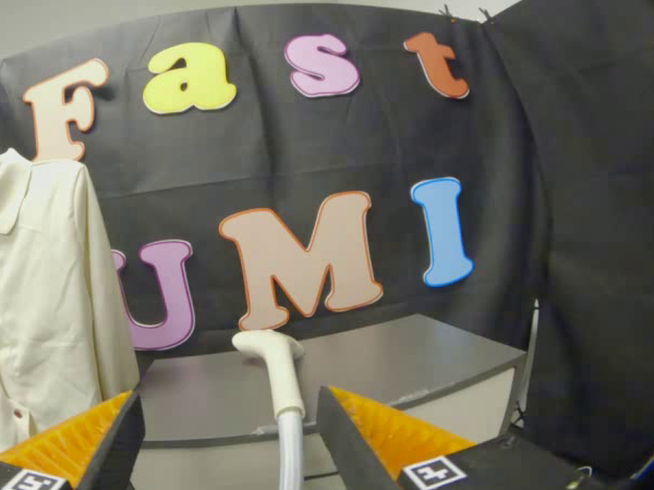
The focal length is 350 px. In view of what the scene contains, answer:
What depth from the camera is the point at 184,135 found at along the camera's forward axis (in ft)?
2.447

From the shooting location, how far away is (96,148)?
0.691 metres

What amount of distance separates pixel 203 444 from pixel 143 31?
1093 millimetres

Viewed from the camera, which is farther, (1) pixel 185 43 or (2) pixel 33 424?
(1) pixel 185 43

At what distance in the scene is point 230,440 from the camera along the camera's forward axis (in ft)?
1.014

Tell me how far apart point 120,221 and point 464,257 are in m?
0.886

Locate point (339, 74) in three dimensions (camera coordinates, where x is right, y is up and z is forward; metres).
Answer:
(0.061, 0.510, 0.829)

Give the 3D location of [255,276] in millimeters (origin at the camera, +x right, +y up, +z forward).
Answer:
(-160, -81, 785)

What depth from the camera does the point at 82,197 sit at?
377 millimetres

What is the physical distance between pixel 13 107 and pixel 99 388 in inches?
36.49

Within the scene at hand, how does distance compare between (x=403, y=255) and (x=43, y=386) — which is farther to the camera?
(x=403, y=255)

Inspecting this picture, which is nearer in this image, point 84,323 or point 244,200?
point 84,323

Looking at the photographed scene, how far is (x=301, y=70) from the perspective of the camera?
2.648 ft

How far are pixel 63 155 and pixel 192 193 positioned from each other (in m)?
0.369

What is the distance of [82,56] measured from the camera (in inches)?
26.18

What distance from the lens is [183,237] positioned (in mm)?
747

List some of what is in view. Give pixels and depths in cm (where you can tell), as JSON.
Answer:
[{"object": "grey-topped cabinet", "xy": [399, 364]}, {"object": "cream button-up shirt", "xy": [12, 299], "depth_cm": 31.1}]

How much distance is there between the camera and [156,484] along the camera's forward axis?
0.289 meters
